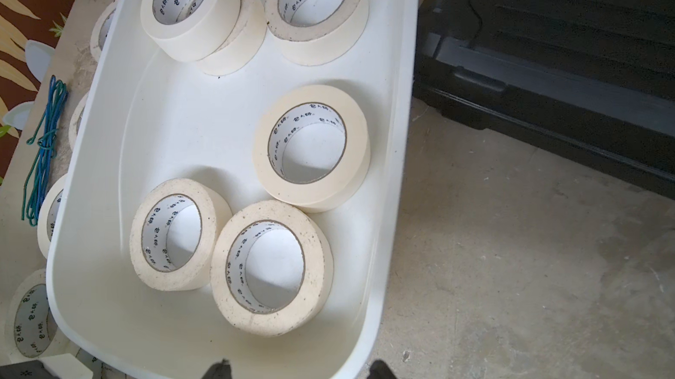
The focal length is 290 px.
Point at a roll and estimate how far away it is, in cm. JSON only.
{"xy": [184, 31], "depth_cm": 31.5}
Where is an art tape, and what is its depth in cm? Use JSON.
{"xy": [181, 208], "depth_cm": 35.5}
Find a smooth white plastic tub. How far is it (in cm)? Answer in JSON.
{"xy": [170, 120], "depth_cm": 39.1}
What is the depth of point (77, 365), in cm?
19.6
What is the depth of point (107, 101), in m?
0.33
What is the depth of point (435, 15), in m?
0.22
